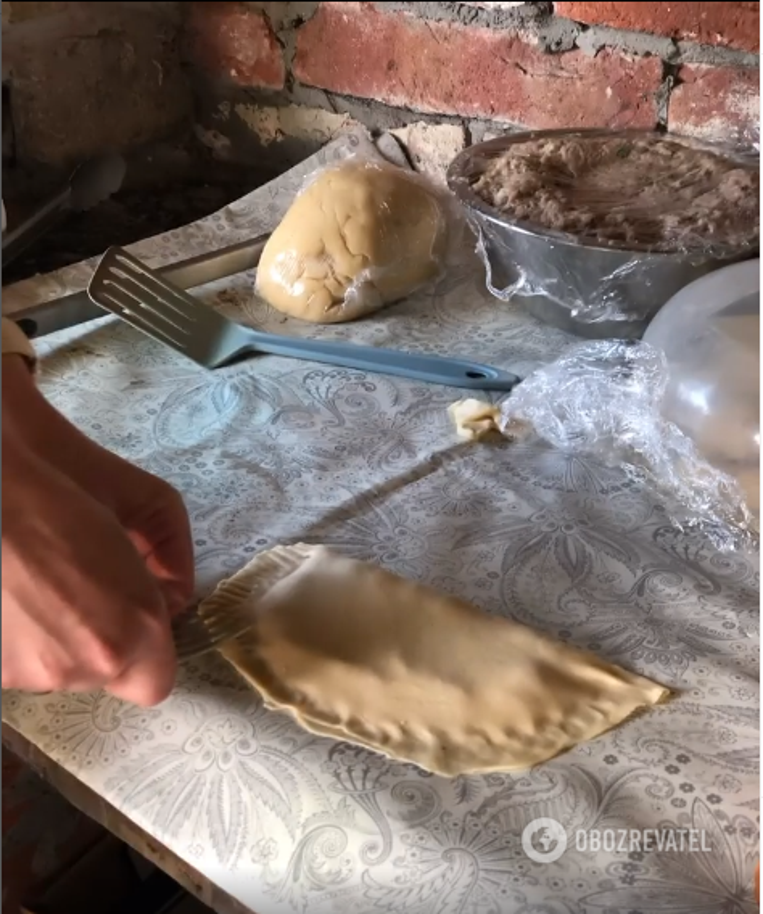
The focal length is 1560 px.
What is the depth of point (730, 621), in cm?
86.0
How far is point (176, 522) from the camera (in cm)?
83.4
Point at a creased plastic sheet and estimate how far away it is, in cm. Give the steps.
Position in the image: (633, 432)
Edges: (546, 367), (755, 535)
Span in the image = √((755 − 546)² + (535 − 367)²) = 268 px
Actual span ≈ 16.8 cm
Distance from the camera = focal length × actual span ÷ span in the image = 1560 × 16.8 ÷ 268 = 97.8 cm
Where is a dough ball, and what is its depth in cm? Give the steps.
Position in the image: (353, 243)
Edges: (261, 295), (437, 198)
Span in the image = √((437 − 261)² + (295 − 198)²) = 201 px
Actual span ≈ 14.9 cm
Distance from the camera = focal length × actual span ÷ span in the image = 1560 × 14.9 ÷ 201 = 115.6 cm
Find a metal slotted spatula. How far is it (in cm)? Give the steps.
Position in the image: (239, 341)
Edges: (87, 290), (509, 390)
Span in the image = √((509 − 87)² + (390 − 290)²) = 434 px
Actual span ≈ 30.1 cm
Distance from the camera = focal length × actual span ÷ span in the image = 1560 × 30.1 ÷ 434 = 108.2 cm
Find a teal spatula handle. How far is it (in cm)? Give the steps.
Position in the image: (388, 362)
Edges: (250, 340), (517, 382)
Span in the image = √((517 − 250)² + (382 − 340)²) = 270 px
Actual span ≈ 18.6 cm
Distance from the camera = focal length × actual span ÷ span in the image = 1560 × 18.6 ÷ 270 = 107.5 cm
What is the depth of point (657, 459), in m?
0.950
